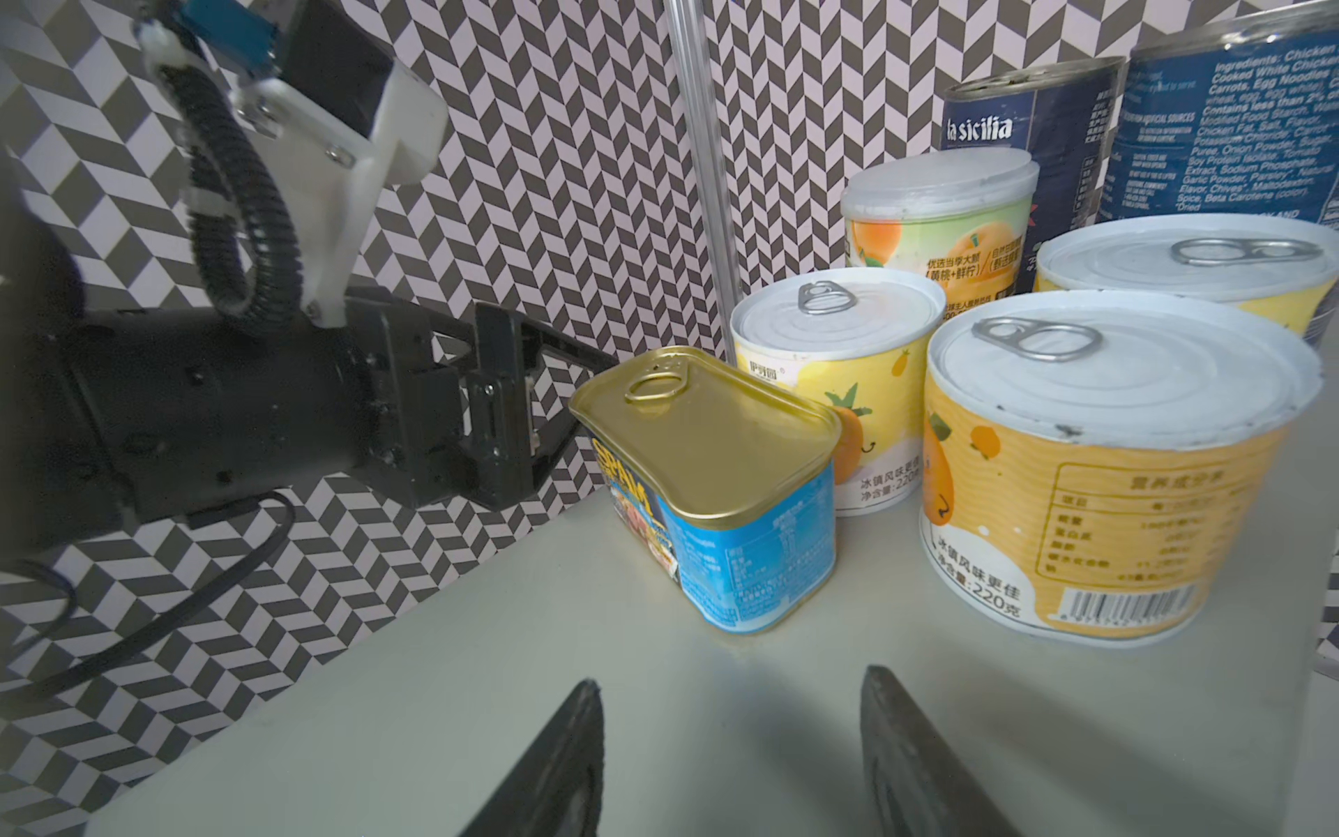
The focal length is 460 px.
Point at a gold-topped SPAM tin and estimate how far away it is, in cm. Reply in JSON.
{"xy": [717, 471], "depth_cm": 13.0}
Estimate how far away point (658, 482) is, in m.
0.13
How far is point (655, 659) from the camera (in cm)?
14.4
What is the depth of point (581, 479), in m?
0.69
